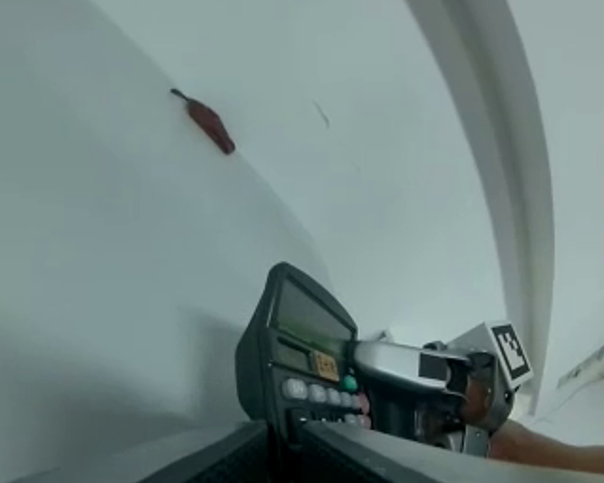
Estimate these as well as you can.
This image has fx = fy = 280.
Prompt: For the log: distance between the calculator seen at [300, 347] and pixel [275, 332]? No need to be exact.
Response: approximately 18 mm

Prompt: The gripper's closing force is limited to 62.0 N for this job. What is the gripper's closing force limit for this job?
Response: The closing force limit is 62.0 N.

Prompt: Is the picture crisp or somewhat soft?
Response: The picture is somewhat soft, with fine details blurred.

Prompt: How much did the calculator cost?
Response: The photo can't show what the calculator cost, so I can't tell.

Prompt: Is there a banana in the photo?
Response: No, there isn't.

